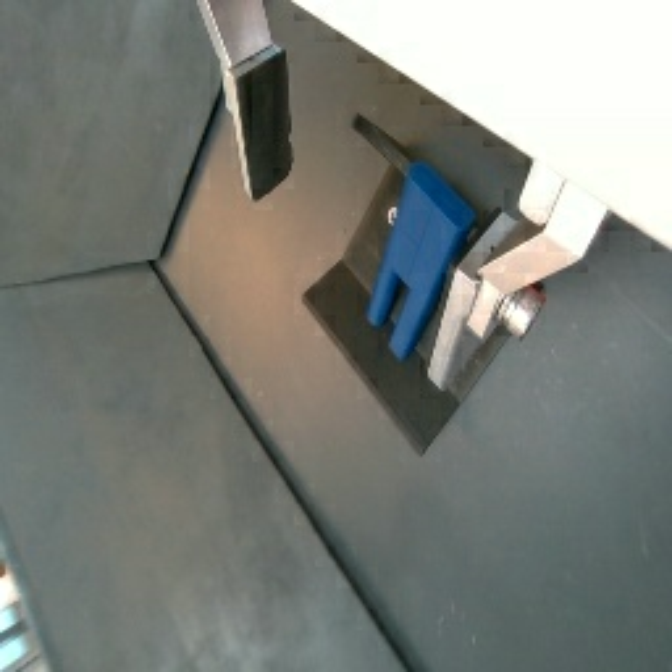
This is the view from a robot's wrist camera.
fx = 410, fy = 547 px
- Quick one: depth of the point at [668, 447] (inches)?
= 9.0
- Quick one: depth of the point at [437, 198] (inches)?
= 8.3
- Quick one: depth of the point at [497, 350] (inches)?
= 10.4
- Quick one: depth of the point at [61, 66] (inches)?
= 13.7
